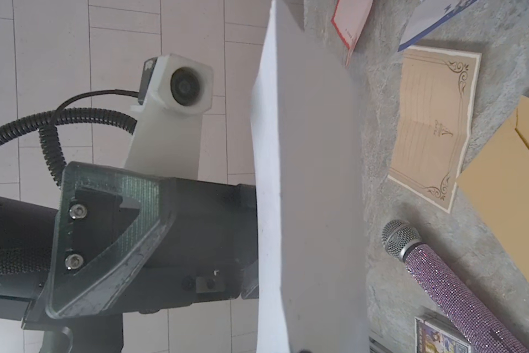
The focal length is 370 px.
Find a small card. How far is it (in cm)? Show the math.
Pixel: (439, 74)
Endpoints: (421, 196), (443, 49)
Size in pixels = √((443 − 421)² + (196 − 49)²) = 149 px
Actual size ≈ 18.7 cm
Depth = focal length × actual size ÷ size in pixels = 370 × 18.7 ÷ 149 = 46.4 cm
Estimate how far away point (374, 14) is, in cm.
60.6
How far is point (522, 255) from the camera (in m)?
0.39
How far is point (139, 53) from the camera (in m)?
0.75
